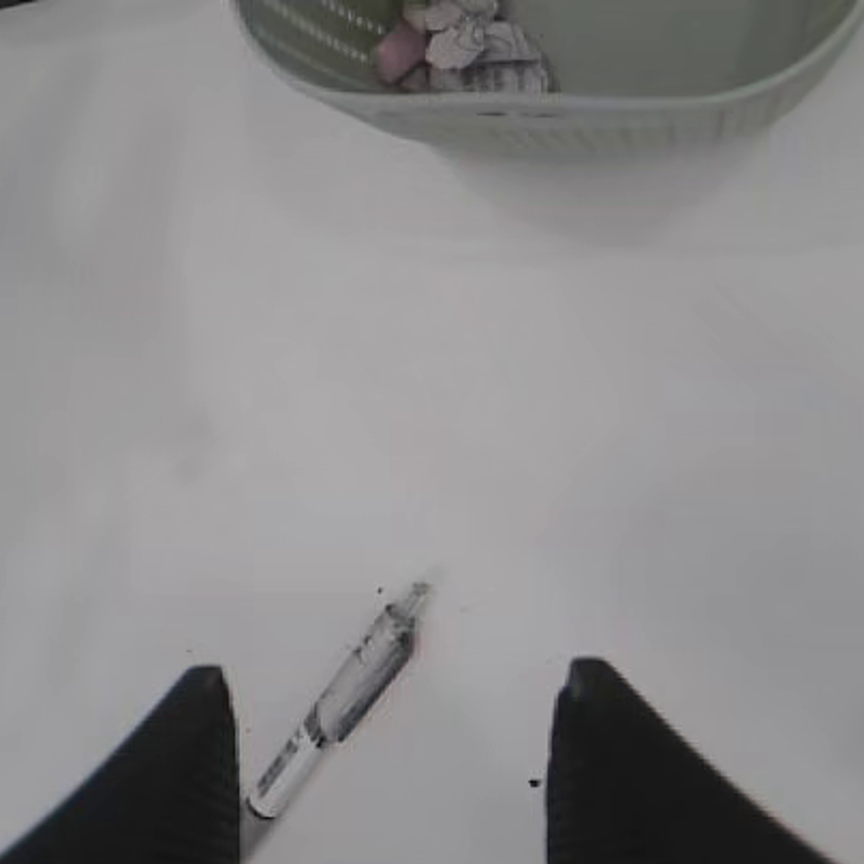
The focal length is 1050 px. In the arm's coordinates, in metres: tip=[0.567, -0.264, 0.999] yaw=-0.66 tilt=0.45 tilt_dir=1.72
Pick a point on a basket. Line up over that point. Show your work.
Basket: at (651, 73)
Going straight down, the gripper lands at: (602, 476)
Offset right in the picture ≈ 0.009 m
Offset up in the picture ≈ 0.120 m
Picture right, in the arm's axes = (cos(yaw), sin(yaw)) = (cos(-0.66), sin(-0.66)) = (0.790, -0.613)
Picture up, in the arm's axes = (-sin(yaw), cos(yaw)) = (0.613, 0.790)
Move = offset right × picture right + offset up × picture up = 0.009 × (0.790, -0.613) + 0.120 × (0.613, 0.790) = (0.081, 0.089) m
Goal = tip + move = (0.567, -0.264) + (0.081, 0.089) = (0.648, -0.175) m
Distance to move = √(0.081² + 0.089²) = 0.120 m
Lined up to begin with (within 0.02 m)? 0.120 ≥ 0.02, so no
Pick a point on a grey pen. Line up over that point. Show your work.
Grey pen: at (383, 651)
Going straight down, the gripper lands at: (602, 476)
Offset right in the picture ≈ -0.066 m
Offset up in the picture ≈ -0.057 m
Picture right, in the arm's axes = (cos(yaw), sin(yaw)) = (cos(-0.66), sin(-0.66)) = (0.790, -0.613)
Picture up, in the arm's axes = (-sin(yaw), cos(yaw)) = (0.613, 0.790)
Move = offset right × picture right + offset up × picture up = -0.066 × (0.790, -0.613) + (-0.057) × (0.613, 0.790) = (-0.087, -0.005) m
Goal = tip + move = (0.567, -0.264) + (-0.087, -0.005) = (0.480, -0.269) m
Distance to move = √((-0.087)² + (-0.005)²) = 0.087 m
Lined up to begin with (within 0.02 m)? 0.087 ≥ 0.02, so no
